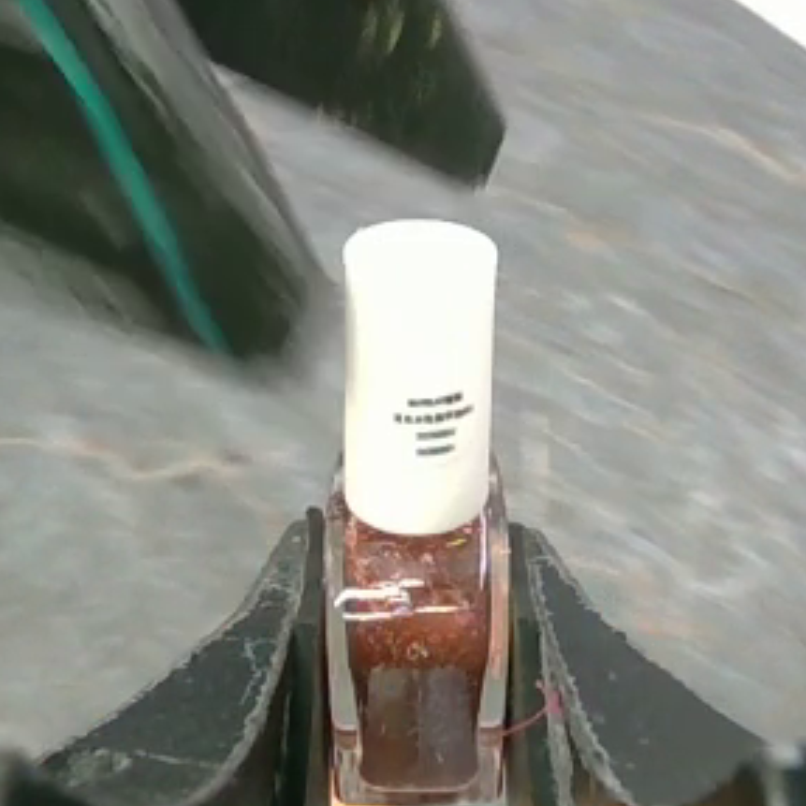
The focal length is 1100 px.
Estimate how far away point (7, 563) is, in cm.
52.7
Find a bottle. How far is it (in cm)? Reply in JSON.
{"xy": [419, 526], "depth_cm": 11.8}
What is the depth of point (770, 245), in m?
0.671
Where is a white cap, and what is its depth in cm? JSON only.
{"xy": [419, 273], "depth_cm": 10.5}
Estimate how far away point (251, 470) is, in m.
0.562
